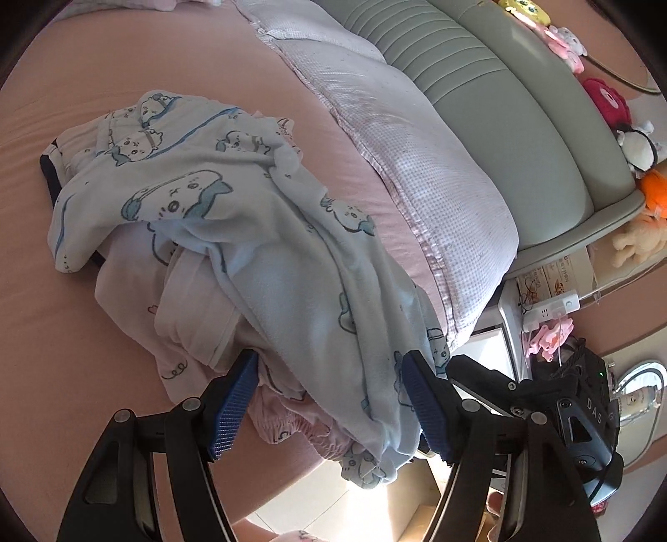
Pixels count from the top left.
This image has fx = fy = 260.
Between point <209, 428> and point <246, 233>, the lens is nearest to point <209, 428>.
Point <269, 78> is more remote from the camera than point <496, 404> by 19cm.
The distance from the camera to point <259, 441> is 13cm.
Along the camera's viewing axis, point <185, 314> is 9cm out.
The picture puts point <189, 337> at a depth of 9cm.
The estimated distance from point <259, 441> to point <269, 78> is 44cm.
